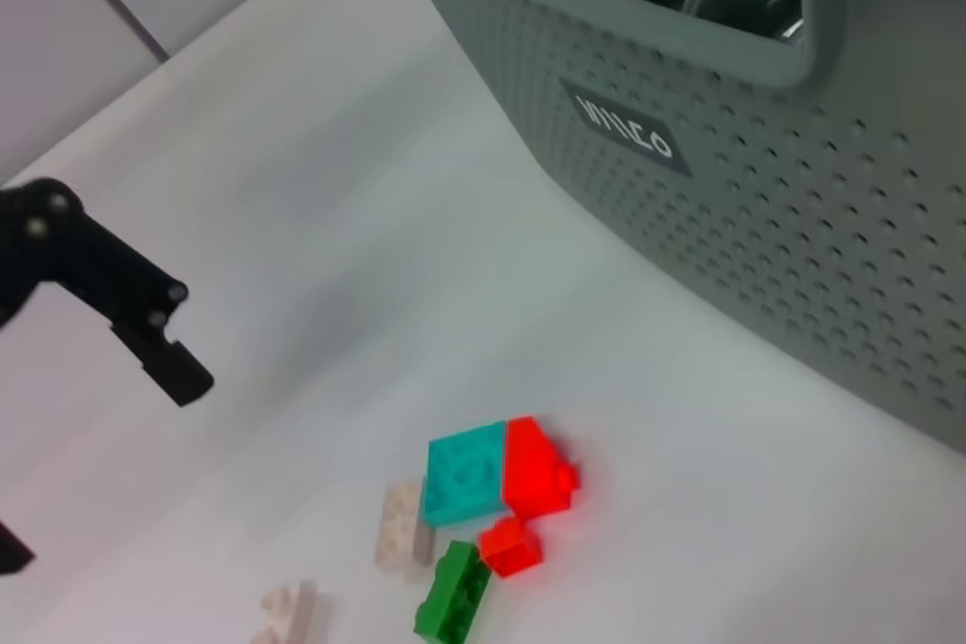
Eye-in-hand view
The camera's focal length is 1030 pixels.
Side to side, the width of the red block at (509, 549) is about 1.8 cm.
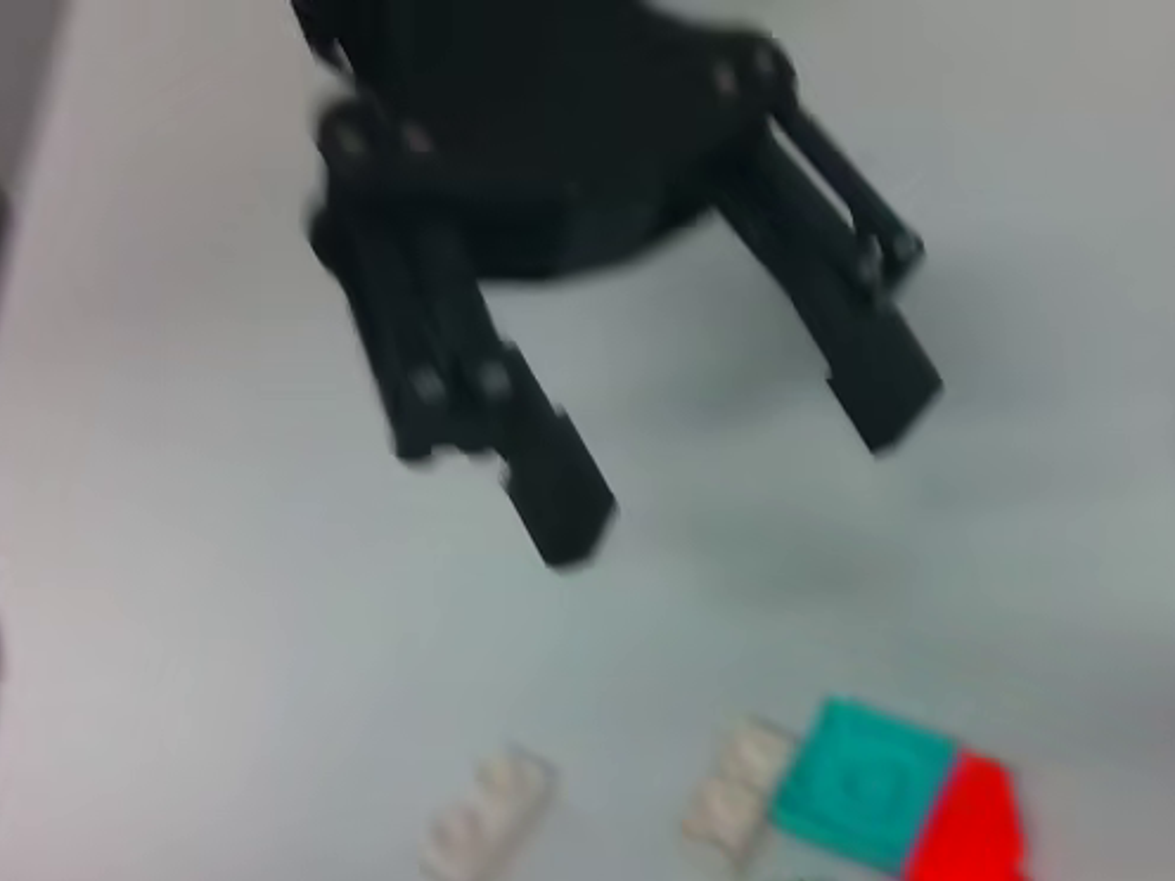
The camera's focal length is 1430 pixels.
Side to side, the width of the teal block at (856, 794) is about 3.0 cm.
